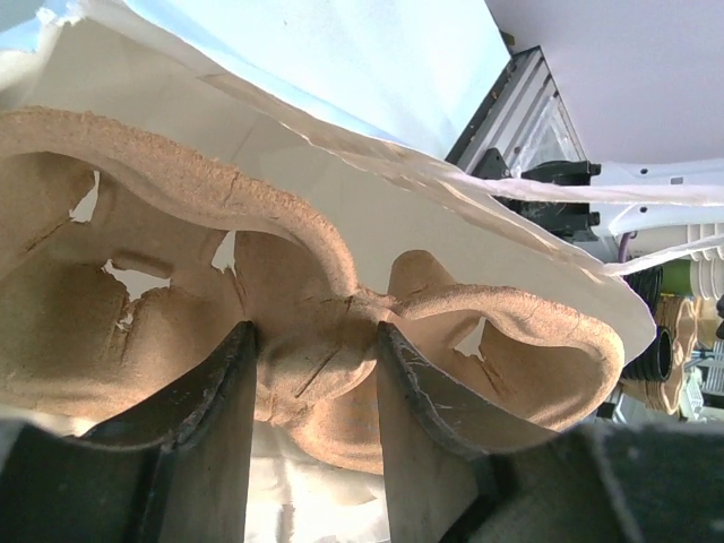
[request] Estimate how far from the lens pixel (327, 509) is. Report lengths in m.
[reply] 0.183 m
[request] Estimate how far from the lens pixel (55, 337) is. Report lengths in m.
[reply] 0.131 m
[request] Estimate how far from the lens pixel (206, 321) is. Report lengths in m.
[reply] 0.147 m
